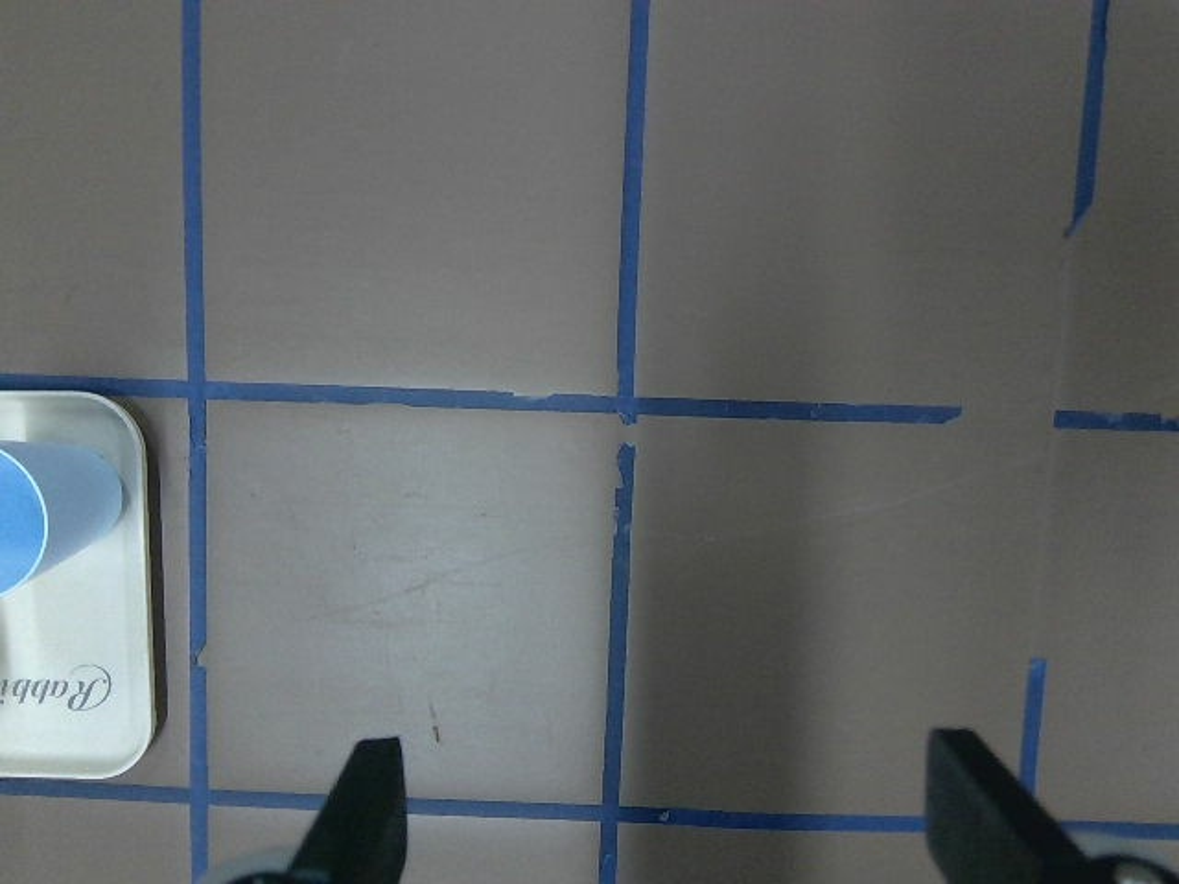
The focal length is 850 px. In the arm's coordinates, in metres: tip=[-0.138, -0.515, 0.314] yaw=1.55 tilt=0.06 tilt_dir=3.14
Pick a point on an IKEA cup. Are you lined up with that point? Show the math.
IKEA cup: pixel (59, 488)
Spot straight below the gripper: (622, 514)
Gap right in the image ~ -0.275 m
Gap up in the image ~ 0.026 m
Image right, in the arm's axes = (cos(yaw), sin(yaw)) = (cos(1.55), sin(1.55)) = (0.021, 1.000)
Image up, in the arm's axes = (-sin(yaw), cos(yaw)) = (-1.000, 0.021)
Move = gap right * image right + gap up * image up = -0.275 * (0.021, 1.000) + 0.026 * (-1.000, 0.021) = (-0.032, -0.274) m
New position = tip + move = (-0.138, -0.515) + (-0.032, -0.274) = (-0.170, -0.789) m
Length of the move = sqrt((-0.032)**2 + (-0.274)**2) = 0.276 m
Lined up (within 0.02 m)? 0.276 >= 0.02, so no
